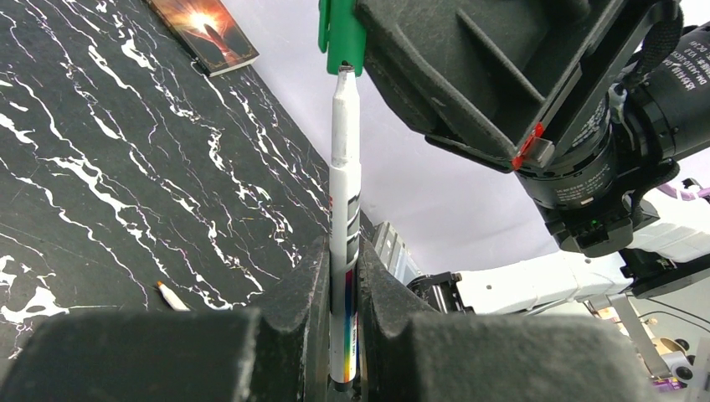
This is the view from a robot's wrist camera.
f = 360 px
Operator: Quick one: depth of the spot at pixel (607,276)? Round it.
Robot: 42 centimeters
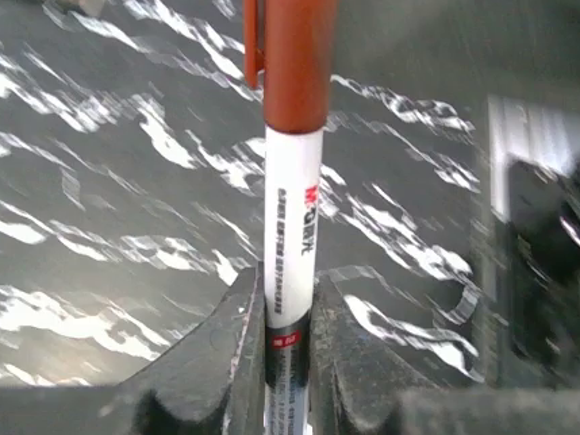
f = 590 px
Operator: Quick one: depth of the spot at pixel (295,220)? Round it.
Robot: 11 centimeters
